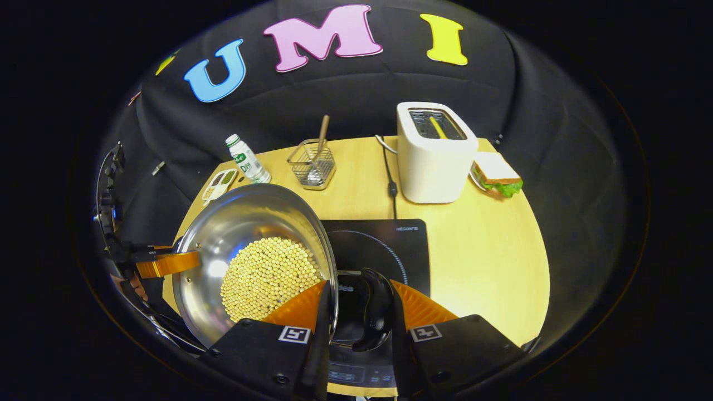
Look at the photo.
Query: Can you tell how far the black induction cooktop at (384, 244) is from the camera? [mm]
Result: Seen from the camera, the black induction cooktop at (384, 244) lies at a depth of 266mm.
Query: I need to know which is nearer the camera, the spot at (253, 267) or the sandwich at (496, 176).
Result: Out of the spot at (253, 267) and the sandwich at (496, 176), closest to the camera is the spot at (253, 267).
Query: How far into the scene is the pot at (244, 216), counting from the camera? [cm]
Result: The range from the camera to the pot at (244, 216) is 21.5cm.
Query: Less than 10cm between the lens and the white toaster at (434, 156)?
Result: No
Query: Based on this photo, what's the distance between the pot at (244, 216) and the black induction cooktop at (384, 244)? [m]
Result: The vector from the pot at (244, 216) to the black induction cooktop at (384, 244) has a length of 0.212m.
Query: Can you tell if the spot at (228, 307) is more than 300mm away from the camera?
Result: No
